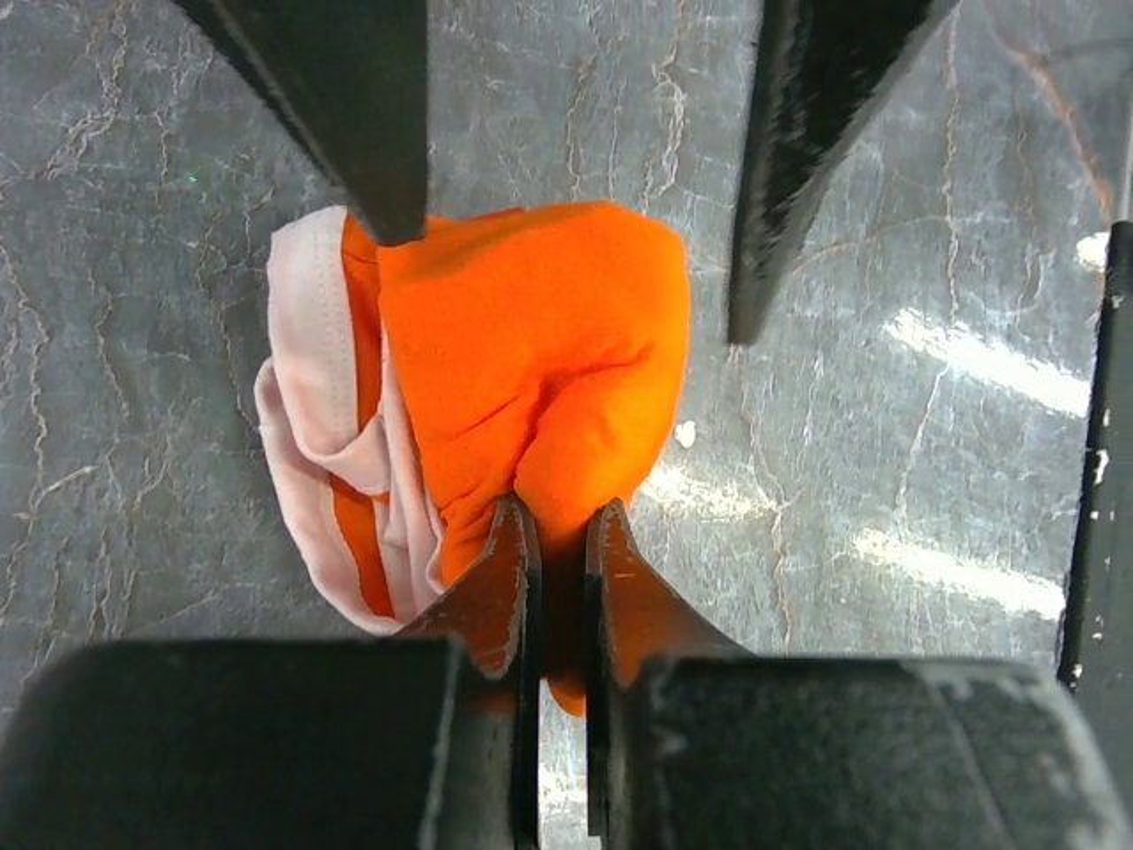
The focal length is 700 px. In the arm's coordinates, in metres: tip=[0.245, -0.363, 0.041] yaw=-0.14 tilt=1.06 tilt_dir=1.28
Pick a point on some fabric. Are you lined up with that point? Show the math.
Fabric: at (478, 362)
Going straight down, the gripper lands at: (536, 519)
Error right in the image ≈ -0.021 m
Error up in the image ≈ 0.029 m
Image right, in the arm's axes = (cos(yaw), sin(yaw)) = (cos(-0.14), sin(-0.14)) = (0.990, -0.140)
Image up, in the arm's axes = (-sin(yaw), cos(yaw)) = (0.140, 0.990)
Move = error right · image right + error up · image up = -0.021 · (0.990, -0.140) + 0.029 · (0.140, 0.990) = (-0.017, 0.032) m
Target = tip + move = (0.245, -0.363) + (-0.017, 0.032) = (0.228, -0.331) m
Distance to move = √((-0.017)² + 0.032²) = 0.036 m
Lined up (within 0.02 m)? 0.036 ≥ 0.02, so no
